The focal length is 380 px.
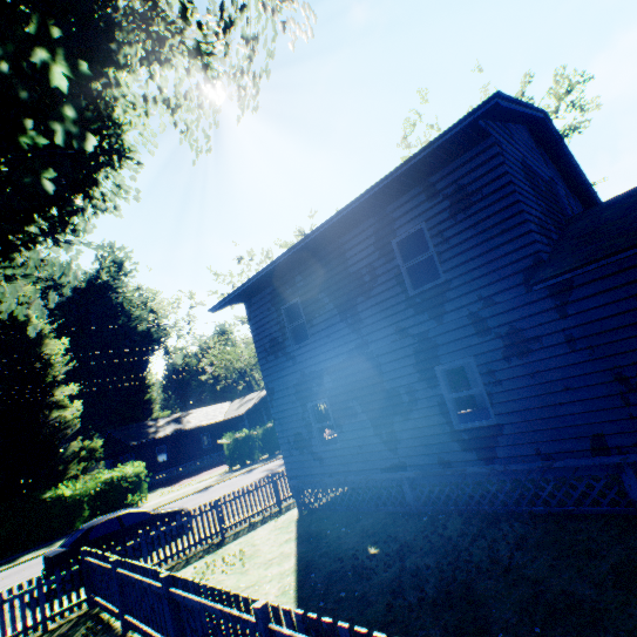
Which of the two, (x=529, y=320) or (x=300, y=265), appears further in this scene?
(x=300, y=265)

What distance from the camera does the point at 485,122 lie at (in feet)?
26.8

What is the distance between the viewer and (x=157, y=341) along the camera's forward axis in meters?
52.9

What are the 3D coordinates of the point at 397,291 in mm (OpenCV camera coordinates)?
(2111, -713, 10071)

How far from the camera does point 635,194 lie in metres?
9.50

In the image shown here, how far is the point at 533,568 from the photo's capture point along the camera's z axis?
6.06m

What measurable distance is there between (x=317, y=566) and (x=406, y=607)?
9.89 ft

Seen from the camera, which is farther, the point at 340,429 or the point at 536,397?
the point at 340,429

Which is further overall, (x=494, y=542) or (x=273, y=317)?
(x=273, y=317)

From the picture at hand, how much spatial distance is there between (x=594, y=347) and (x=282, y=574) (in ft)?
27.0

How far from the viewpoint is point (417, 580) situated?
670 cm

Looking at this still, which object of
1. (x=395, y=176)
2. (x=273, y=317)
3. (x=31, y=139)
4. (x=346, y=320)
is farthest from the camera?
(x=273, y=317)

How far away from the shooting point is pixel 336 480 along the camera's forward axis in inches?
465

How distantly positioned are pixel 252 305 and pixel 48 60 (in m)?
9.89

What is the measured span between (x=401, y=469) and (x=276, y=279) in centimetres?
739

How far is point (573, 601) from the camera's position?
5061 millimetres

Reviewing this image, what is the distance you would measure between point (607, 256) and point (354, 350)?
6.61 m

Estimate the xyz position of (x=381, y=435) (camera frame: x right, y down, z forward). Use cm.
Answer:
(181, 336, 1063)

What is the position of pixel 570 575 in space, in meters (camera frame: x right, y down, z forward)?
(3.85, 3.92, 5.61)

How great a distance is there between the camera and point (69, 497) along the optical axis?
2313 centimetres

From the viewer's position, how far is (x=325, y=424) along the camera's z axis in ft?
40.1

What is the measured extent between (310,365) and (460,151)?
297 inches

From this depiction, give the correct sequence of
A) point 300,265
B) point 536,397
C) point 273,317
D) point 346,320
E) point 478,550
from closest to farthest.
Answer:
point 478,550
point 536,397
point 346,320
point 300,265
point 273,317
